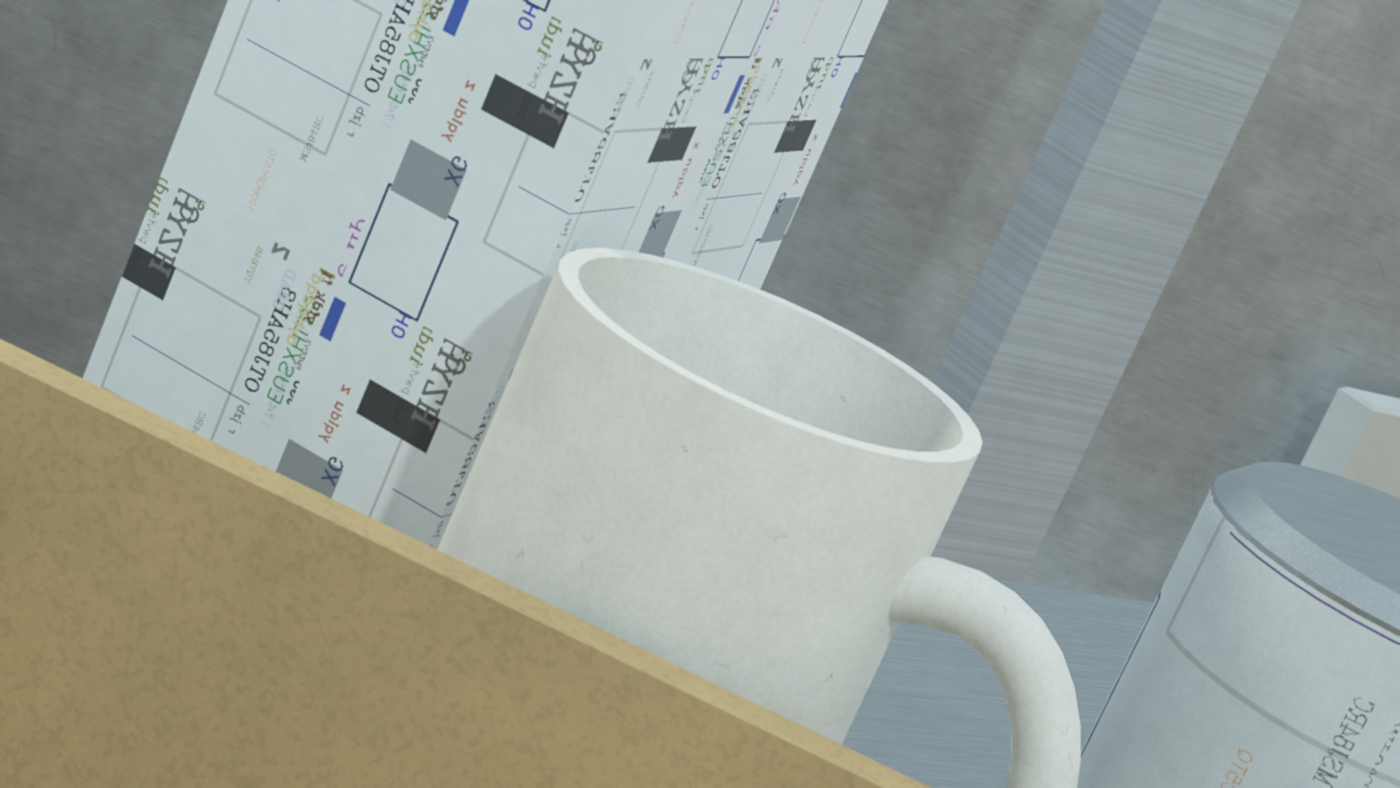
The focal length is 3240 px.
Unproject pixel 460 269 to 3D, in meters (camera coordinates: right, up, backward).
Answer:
(-0.037, 0.019, -0.499)

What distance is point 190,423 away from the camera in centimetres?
52.1

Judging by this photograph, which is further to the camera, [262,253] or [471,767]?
[262,253]

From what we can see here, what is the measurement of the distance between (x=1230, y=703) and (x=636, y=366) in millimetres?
123

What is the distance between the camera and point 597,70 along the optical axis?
1.597 ft

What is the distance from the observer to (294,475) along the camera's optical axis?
0.515 m

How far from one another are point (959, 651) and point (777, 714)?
1.013 feet

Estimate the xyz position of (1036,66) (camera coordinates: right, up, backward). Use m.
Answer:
(0.288, 0.280, -2.775)

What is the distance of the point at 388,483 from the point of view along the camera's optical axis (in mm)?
508

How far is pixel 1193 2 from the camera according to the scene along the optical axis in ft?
6.279

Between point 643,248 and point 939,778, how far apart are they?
186 mm

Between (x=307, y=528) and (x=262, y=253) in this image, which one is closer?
(x=307, y=528)

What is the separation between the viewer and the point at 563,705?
1.450 feet

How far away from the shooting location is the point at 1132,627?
0.823m

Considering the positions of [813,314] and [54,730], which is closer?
[54,730]

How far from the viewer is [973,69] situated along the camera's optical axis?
9.101 feet

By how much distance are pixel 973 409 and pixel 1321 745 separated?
147.3 cm

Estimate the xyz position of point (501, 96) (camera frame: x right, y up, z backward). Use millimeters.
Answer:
(-30, 45, -494)

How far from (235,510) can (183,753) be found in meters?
0.037

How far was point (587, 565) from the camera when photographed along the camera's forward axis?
0.452m

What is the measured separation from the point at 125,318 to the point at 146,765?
95 mm
